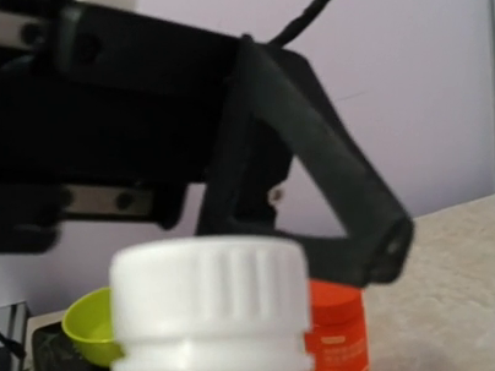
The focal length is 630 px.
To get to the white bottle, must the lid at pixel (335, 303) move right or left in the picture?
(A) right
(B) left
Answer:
(B) left
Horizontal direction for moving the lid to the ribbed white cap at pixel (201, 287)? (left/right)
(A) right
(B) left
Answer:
(B) left
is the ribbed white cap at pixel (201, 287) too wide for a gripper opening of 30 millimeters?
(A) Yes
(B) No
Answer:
(B) No
